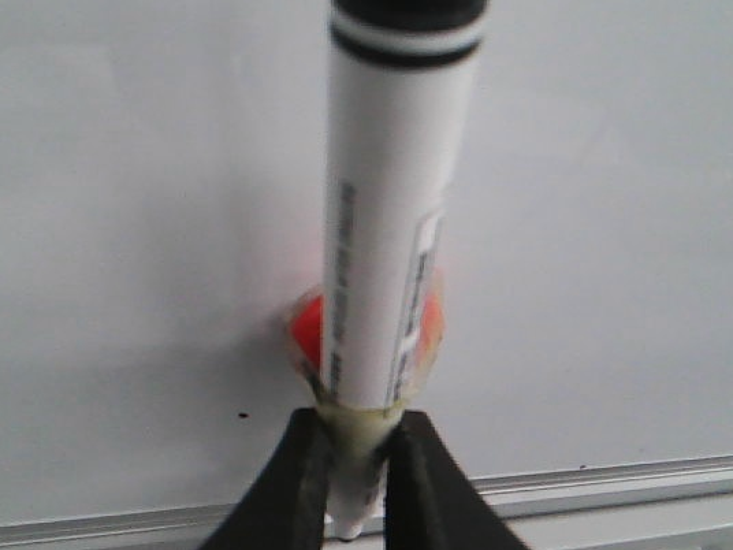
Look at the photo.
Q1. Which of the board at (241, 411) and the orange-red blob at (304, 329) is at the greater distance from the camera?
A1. The board

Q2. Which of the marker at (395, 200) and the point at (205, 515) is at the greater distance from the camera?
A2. The point at (205, 515)

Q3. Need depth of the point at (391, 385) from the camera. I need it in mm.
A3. ~98 millimeters

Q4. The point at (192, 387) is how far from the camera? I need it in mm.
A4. ~143 millimeters

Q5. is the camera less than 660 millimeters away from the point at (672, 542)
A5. Yes

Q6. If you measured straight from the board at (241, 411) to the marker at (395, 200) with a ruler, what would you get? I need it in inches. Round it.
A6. ~4 inches

